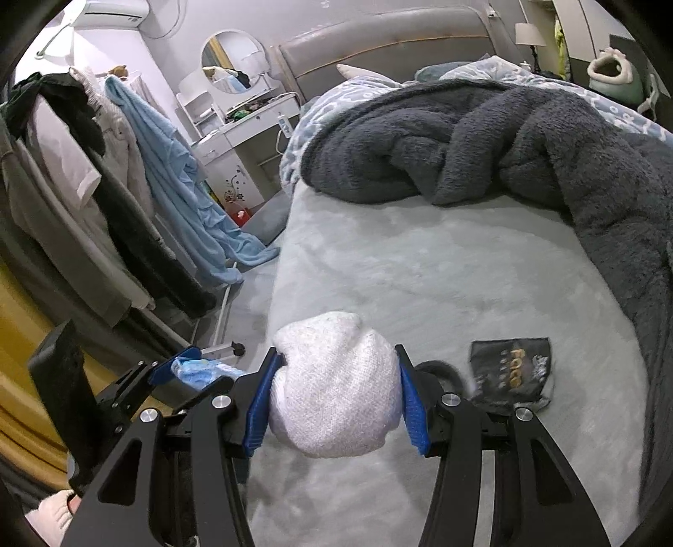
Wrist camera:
estimated 3D distance, the spot at [315, 127] to the spot at [219, 248]: 28.6 inches
far object the spot at [495, 349] vs the spot at [200, 157]: the spot at [200, 157]
viewer distance to the spot at [219, 248]: 43.7 inches
farthest of the spot at [315, 127] and the spot at [486, 91]: the spot at [315, 127]
camera range to the spot at [425, 232]: 12.8 inches
the spot at [279, 476] observed depth: 7.1 inches
